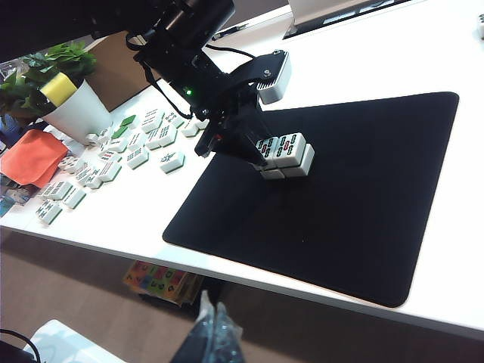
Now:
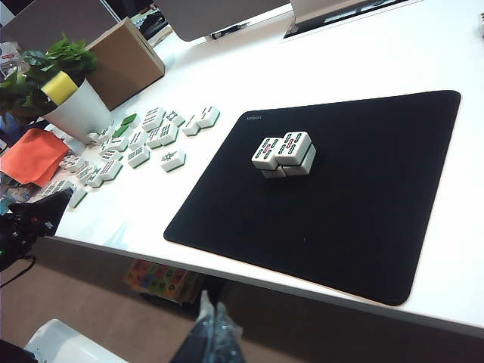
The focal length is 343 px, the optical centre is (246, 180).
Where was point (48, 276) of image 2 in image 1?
[47, 277]
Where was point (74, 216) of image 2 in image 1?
[73, 217]
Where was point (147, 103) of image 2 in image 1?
[147, 104]
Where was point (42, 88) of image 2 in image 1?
[41, 90]
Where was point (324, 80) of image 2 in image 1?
[322, 81]
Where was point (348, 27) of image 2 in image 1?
[347, 28]
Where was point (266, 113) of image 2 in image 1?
[264, 114]
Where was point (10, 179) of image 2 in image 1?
[9, 180]
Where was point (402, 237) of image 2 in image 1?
[400, 238]
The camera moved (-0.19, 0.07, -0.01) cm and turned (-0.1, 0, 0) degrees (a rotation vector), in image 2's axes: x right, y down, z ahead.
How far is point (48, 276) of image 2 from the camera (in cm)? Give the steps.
Match in image 1: (47, 277)
Lens distortion: small
Without the rotation = (47, 277) rotated by (0.1, 0, 0) degrees = (47, 276)
Disparity in x = 47 − 48 = -1 px, too small to triangulate
Depth ≈ 208.2 cm
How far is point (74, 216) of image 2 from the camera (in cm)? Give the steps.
Match in image 1: (73, 217)
Lens distortion: small
Without the rotation = (73, 217) rotated by (0.1, 0, 0) degrees = (73, 216)
Disparity in x = 73 − 74 = -1 px, too small to triangulate
Depth ≈ 75.6 cm
